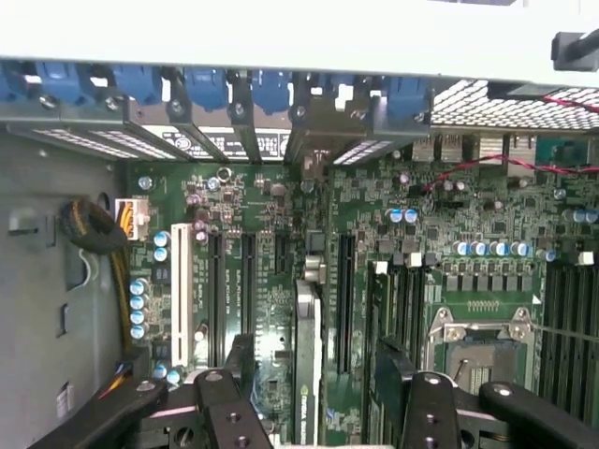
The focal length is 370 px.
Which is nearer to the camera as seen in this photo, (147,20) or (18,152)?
(147,20)

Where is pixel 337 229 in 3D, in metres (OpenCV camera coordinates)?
(0.025, 0.001, 0.235)

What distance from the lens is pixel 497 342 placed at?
246 mm

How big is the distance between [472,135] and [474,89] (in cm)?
8.2

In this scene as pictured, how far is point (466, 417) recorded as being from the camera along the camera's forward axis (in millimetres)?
88

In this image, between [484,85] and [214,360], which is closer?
[484,85]

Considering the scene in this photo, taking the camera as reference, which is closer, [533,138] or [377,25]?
[377,25]

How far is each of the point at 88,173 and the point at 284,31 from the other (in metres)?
0.154

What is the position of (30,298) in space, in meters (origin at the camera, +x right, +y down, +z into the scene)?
(-0.109, 0.028, 0.148)

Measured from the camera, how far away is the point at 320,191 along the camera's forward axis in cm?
21.7

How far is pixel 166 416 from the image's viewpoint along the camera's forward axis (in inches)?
3.32

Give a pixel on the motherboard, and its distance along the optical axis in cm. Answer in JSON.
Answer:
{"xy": [468, 242], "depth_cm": 24.2}

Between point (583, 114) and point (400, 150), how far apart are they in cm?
9.1

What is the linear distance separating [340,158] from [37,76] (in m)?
0.133

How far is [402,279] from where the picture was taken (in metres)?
0.233

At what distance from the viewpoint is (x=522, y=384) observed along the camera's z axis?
0.820ft

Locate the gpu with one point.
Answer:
(307, 366)

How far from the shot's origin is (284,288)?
0.235 metres

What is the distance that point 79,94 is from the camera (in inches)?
4.29
